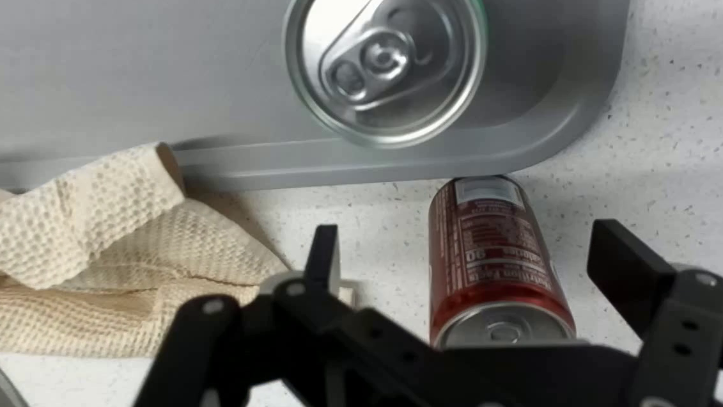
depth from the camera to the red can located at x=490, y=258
approx. 18.7cm

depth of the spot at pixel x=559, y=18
approx. 20.7cm

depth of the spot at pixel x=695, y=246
approx. 26.2cm

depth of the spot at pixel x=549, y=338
approx. 17.6cm

